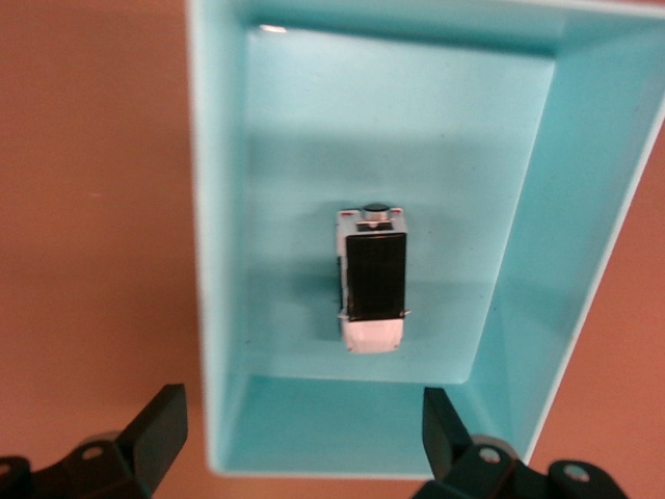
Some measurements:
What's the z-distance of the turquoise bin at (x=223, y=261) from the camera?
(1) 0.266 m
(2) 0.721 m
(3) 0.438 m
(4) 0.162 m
(1)
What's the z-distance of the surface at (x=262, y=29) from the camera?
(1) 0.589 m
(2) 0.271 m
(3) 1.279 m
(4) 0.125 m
(2)
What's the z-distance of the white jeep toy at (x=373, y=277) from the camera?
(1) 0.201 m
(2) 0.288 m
(2)
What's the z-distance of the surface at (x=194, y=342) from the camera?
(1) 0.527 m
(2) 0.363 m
(2)
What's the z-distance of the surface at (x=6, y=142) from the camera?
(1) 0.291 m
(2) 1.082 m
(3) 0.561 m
(1)
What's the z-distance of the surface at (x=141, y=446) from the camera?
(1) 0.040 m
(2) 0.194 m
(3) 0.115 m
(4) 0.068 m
(3)
